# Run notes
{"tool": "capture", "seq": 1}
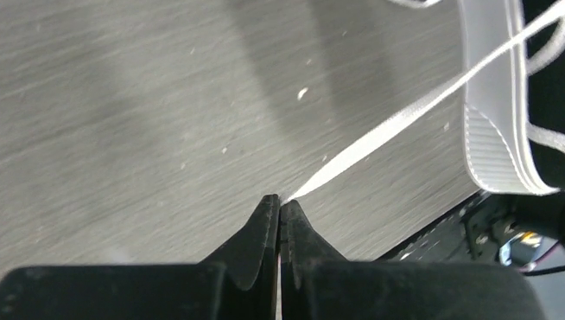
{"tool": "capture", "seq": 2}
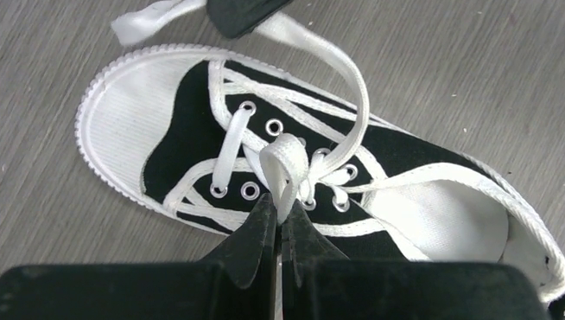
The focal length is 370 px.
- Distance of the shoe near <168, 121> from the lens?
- About 18.5 cm.
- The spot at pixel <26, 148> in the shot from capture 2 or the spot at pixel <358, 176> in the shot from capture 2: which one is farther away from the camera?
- Probably the spot at pixel <26, 148> in the shot from capture 2.
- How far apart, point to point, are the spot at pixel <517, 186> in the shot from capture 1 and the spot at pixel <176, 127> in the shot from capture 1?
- ~22.6 cm
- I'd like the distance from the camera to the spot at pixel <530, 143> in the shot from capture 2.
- Around 24.3 cm.
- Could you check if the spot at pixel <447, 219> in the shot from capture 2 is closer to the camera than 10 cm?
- No.
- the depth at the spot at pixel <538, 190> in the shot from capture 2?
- About 24.5 cm.
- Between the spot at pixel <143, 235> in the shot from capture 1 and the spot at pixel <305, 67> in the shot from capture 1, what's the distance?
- Roughly 18.8 cm.
